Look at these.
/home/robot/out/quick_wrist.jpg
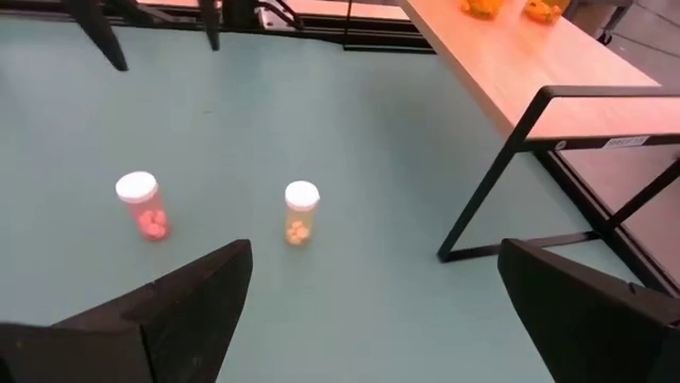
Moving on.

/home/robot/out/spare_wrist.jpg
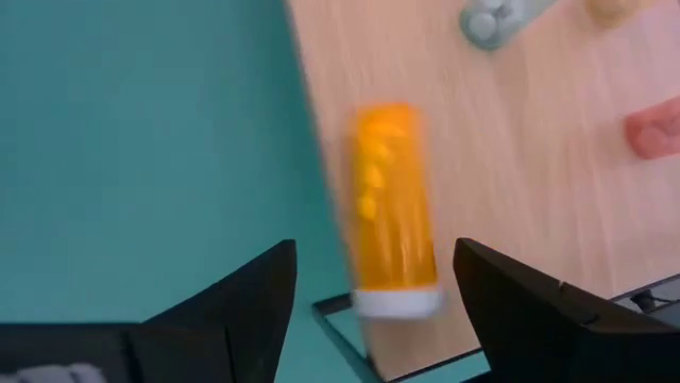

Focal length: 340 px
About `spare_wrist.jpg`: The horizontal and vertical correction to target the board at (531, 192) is 0.07 m to the right and 0.01 m up.
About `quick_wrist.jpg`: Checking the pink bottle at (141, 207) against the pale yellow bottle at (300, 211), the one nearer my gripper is the pale yellow bottle.
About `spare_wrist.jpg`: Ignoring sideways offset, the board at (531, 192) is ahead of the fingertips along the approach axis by 0.03 m.
